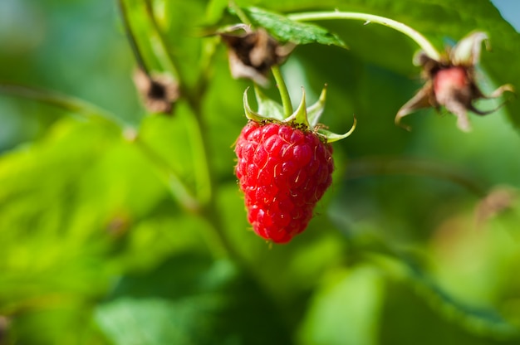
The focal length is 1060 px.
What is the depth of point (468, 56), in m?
0.186
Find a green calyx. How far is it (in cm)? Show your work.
Location: (296, 117)
Edges: (243, 101), (354, 128)
Apparent size = sqrt((354 - 243)**2 + (128 - 101)**2) = 114 px
True size ~ 2.1 cm
Distance = focal length * true size / apparent size = 1060 * 2.1 / 114 = 19.5 cm
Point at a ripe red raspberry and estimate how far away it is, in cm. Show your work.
Location: (282, 177)
Edges: (281, 123), (282, 242)
Apparent size = sqrt((282 - 281)**2 + (242 - 123)**2) = 119 px
True size ~ 2.2 cm
Distance = focal length * true size / apparent size = 1060 * 2.2 / 119 = 19.6 cm
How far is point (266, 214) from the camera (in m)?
0.195
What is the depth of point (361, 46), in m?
0.236
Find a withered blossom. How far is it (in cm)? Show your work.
Location: (452, 82)
Edges: (407, 128), (487, 36)
Apparent size = sqrt((487 - 407)**2 + (128 - 36)**2) = 122 px
True size ~ 2.1 cm
Distance = focal length * true size / apparent size = 1060 * 2.1 / 122 = 18.2 cm
